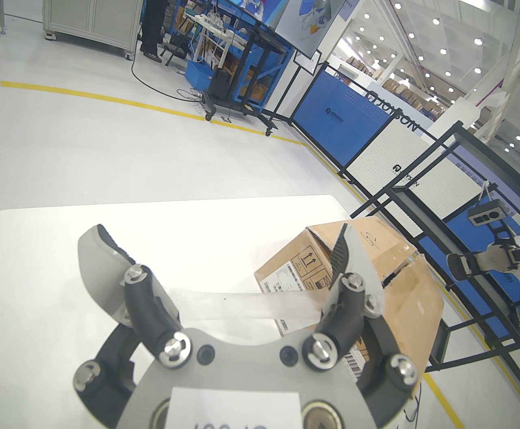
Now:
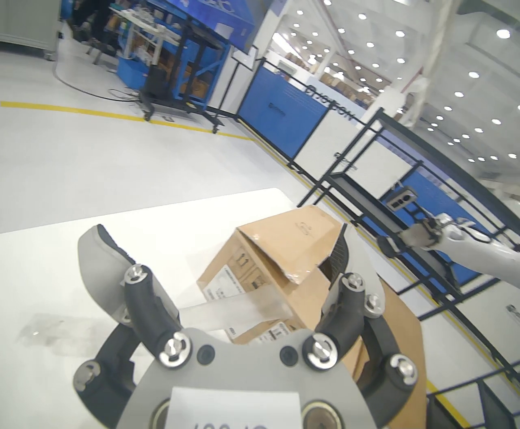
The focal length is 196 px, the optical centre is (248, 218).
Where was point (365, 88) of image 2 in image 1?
[434, 98]
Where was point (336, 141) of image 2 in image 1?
[397, 152]
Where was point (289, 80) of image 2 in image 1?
[349, 85]
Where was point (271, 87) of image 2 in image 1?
[330, 91]
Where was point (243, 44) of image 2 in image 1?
[308, 48]
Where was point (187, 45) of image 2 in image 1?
[252, 50]
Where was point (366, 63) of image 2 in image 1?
[437, 71]
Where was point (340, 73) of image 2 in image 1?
[407, 80]
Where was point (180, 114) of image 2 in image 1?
[238, 115]
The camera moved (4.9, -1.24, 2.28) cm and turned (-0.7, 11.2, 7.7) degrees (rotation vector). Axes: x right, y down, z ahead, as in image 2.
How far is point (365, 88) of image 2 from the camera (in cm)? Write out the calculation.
Same point in image 1: (434, 98)
Lens distortion: too large to triangulate
Depth by eye: about 453.6 cm
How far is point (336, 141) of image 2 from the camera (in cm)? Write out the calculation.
Same point in image 1: (397, 152)
Lens distortion: too large to triangulate
Depth by eye: about 288.0 cm
